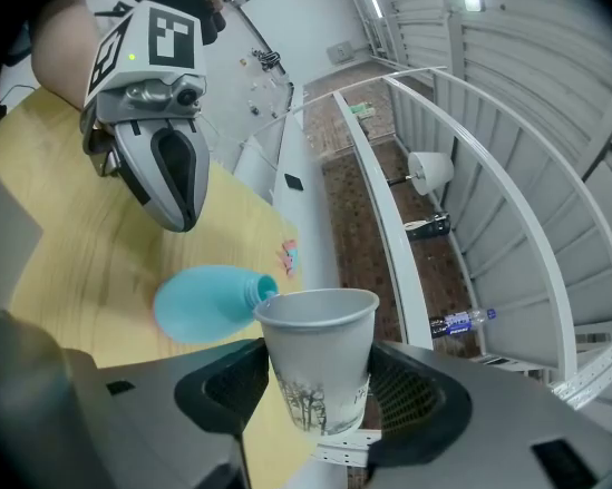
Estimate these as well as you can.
**Let me know whether the spot at column 395, row 148 is farther from the camera than 100 inches.**
no

**How far back from the lens is the spot at column 214, row 293? (in inches) Round it. Spell it out.**
four inches

**How far does the spot at column 362, row 115 sit from the spot at column 308, row 233? (in inches) Round it. Spell it out.**
thirty-three inches

